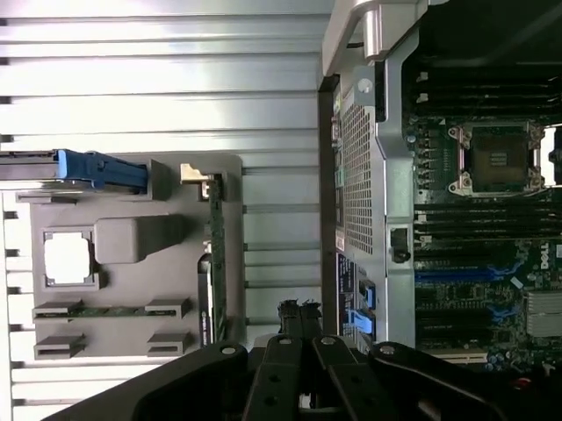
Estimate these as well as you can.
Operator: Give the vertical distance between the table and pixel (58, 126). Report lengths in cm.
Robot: About 0.0 cm
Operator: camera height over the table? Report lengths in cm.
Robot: About 36.0 cm
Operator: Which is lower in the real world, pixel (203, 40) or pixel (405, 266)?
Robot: Pixel (203, 40)
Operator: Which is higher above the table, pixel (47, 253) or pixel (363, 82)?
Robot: Pixel (363, 82)
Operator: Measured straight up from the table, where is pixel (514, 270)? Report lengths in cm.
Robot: About 2.7 cm
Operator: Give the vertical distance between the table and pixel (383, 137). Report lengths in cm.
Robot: About 15.0 cm
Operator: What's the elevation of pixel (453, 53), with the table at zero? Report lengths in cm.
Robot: About 3.5 cm
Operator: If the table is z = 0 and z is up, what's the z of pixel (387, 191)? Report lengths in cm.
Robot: About 16.5 cm
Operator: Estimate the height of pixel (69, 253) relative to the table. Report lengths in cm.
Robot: About 2.4 cm
